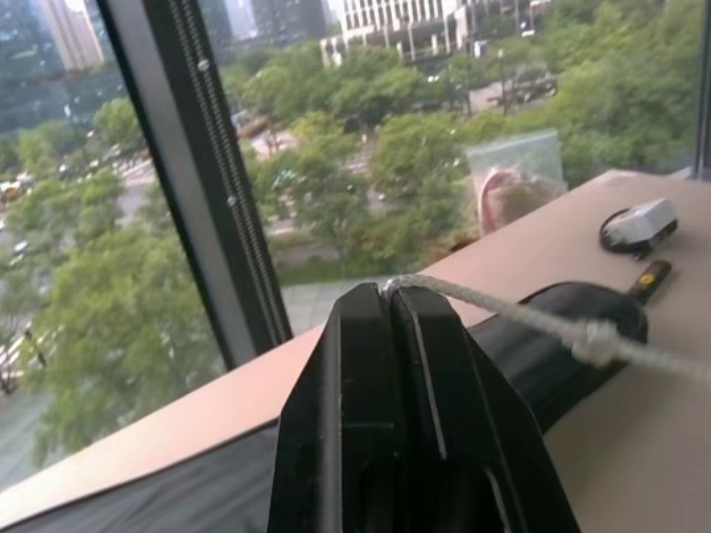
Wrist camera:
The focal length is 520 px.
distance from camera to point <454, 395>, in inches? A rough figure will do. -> It's about 3in away.
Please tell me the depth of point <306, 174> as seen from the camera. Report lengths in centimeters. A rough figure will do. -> Looks like 99cm.
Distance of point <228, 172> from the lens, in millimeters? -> I'd say 741mm.
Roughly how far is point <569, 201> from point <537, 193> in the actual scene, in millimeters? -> ~364mm
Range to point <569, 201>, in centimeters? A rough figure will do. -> 77cm or so.
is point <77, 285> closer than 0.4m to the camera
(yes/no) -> No
